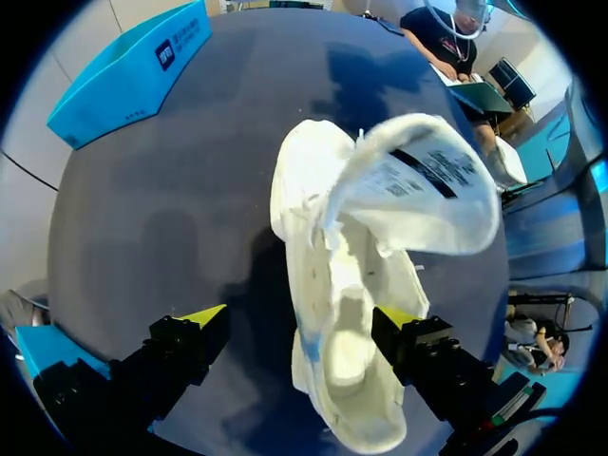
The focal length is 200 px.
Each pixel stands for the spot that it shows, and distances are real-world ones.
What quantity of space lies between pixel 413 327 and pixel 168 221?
0.807 ft

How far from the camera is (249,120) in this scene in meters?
0.23

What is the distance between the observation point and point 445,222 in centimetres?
7.7

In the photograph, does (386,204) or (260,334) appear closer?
(386,204)

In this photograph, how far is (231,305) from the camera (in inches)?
7.33

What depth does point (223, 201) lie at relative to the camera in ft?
0.68

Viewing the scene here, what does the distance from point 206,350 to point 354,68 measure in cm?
45.0

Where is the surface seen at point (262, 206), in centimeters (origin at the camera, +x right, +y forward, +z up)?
(-4.2, 21.1, 2.8)

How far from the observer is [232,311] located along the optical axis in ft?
0.61

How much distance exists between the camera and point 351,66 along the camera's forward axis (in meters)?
0.28

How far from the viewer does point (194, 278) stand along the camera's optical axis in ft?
0.62

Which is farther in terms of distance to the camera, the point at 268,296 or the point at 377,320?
the point at 268,296

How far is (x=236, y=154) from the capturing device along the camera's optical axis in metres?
0.22

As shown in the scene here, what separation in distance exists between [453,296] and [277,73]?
44.0 centimetres

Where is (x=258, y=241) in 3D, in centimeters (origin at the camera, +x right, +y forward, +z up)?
(-4.4, 20.3, -0.9)

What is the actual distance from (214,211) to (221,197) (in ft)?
0.06

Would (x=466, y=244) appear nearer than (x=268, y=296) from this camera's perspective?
Yes
